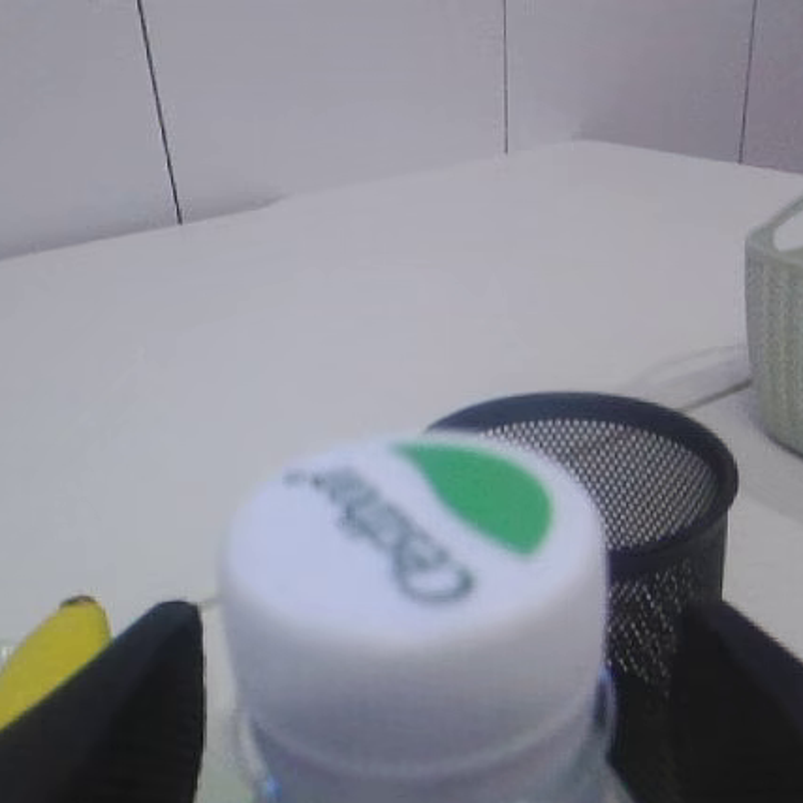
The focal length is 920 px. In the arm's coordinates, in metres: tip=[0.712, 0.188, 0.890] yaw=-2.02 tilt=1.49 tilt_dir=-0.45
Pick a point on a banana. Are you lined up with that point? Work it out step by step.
Banana: pixel (27, 668)
Where the gripper would land if lowered straight down: below the picture
Offset right in the picture ≈ -0.099 m
Offset up in the picture ≈ 0.081 m
Picture right, in the arm's axes = (cos(yaw), sin(yaw)) = (cos(-2.02), sin(-2.02)) = (-0.434, -0.901)
Picture up, in the arm's axes = (-sin(yaw), cos(yaw)) = (0.901, -0.434)
Move = offset right × picture right + offset up × picture up = -0.099 × (-0.434, -0.901) + 0.081 × (0.901, -0.434) = (0.116, 0.054) m
Goal = tip + move = (0.712, 0.188) + (0.116, 0.054) = (0.828, 0.242) m
Length of the move = √(0.116² + 0.054²) = 0.128 m
Lined up (within 0.02 m)? 0.128 ≥ 0.02, so no
